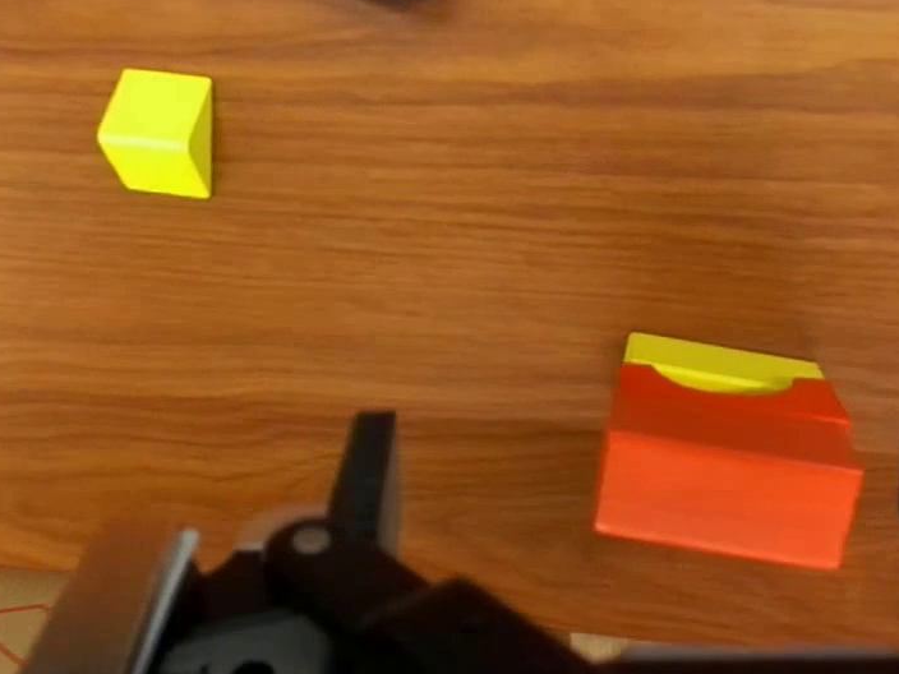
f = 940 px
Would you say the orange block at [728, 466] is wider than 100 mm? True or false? False
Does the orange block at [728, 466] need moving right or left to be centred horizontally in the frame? Left
